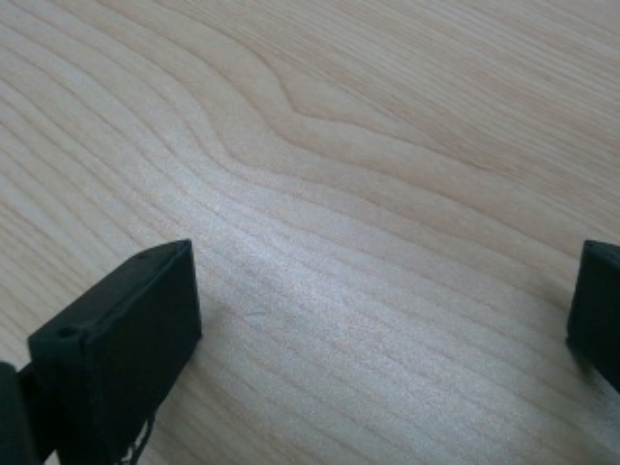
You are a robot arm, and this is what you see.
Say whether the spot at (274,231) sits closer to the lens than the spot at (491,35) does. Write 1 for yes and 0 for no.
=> 1
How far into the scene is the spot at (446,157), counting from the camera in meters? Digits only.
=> 0.119
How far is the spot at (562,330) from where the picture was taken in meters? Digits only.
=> 0.094
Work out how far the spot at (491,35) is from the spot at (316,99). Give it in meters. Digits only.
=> 0.067
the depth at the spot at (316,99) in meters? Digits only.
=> 0.134
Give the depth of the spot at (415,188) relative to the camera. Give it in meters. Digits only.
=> 0.116
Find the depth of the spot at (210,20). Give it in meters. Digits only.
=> 0.156
